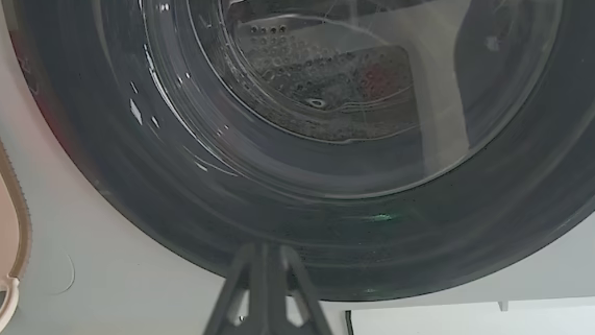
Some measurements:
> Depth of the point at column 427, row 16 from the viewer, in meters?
I'd say 0.416 m.
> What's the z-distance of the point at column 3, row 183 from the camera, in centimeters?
It's roughly 42.9 cm from the lens.
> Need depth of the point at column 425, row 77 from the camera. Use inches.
Close to 17.1 in.
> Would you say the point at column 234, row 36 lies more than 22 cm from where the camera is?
yes
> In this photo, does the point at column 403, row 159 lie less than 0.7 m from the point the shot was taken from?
yes
